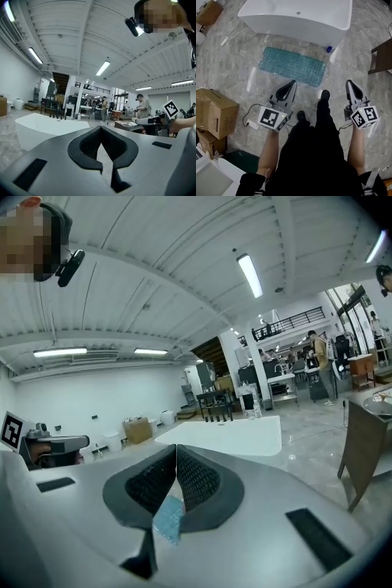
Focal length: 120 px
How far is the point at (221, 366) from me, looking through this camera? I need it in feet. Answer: 16.6 ft.
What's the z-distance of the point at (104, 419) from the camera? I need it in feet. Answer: 9.0 ft.
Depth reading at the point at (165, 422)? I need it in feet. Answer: 13.4 ft.
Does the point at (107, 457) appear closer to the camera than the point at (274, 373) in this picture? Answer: Yes.
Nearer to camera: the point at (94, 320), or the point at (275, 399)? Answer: The point at (94, 320).
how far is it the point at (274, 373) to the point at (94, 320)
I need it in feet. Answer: 14.2 ft.
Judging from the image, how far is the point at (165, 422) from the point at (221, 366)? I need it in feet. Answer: 10.9 ft.
